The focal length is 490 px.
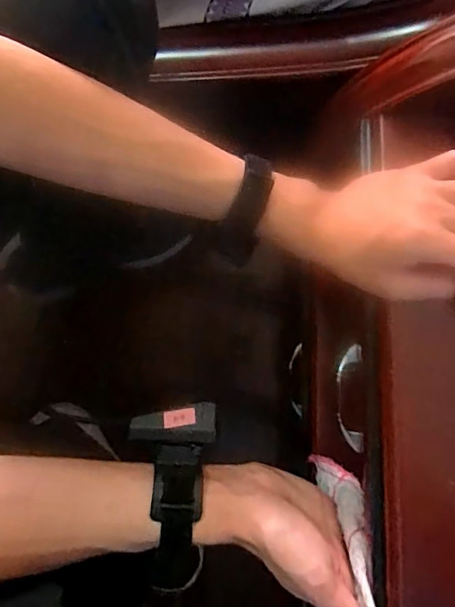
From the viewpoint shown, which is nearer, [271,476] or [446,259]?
[446,259]

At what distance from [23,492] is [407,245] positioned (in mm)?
299

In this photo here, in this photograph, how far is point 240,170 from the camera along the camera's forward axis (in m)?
0.328

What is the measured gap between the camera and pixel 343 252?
0.338 meters

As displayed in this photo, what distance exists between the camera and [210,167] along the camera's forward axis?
31.6cm

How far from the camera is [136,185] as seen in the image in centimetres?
30.9

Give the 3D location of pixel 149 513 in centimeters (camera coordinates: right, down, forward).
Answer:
(-5.3, 13.6, 36.7)

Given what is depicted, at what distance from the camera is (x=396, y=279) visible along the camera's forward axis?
13.02 inches

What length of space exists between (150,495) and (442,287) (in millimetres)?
246

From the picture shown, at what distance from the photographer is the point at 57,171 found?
29.9 centimetres

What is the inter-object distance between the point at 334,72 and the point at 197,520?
1.277 ft

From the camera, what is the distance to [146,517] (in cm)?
36.5

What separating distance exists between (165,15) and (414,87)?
0.252m

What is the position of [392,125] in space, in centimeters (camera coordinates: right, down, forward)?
(14.4, -15.9, 39.9)

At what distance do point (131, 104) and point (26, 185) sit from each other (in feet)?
1.356

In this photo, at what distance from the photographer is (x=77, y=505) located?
35.4 cm

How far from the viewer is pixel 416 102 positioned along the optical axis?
0.381 meters

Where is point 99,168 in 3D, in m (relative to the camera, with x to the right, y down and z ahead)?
(-0.080, -0.088, 0.296)

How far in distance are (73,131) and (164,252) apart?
1.389 ft
